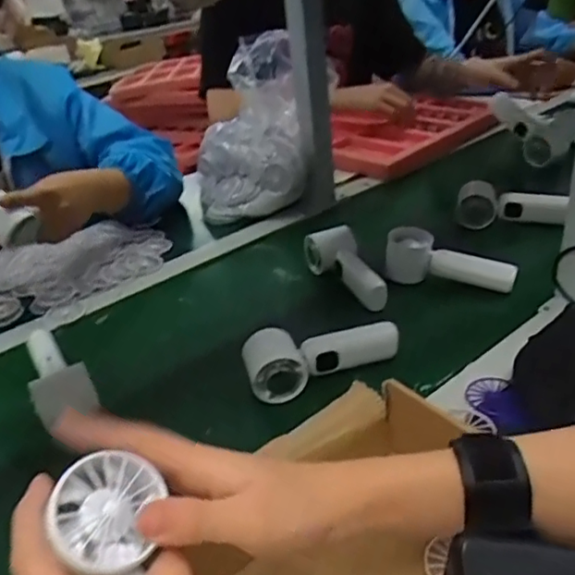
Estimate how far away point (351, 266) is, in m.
0.708
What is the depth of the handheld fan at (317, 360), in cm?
60.0
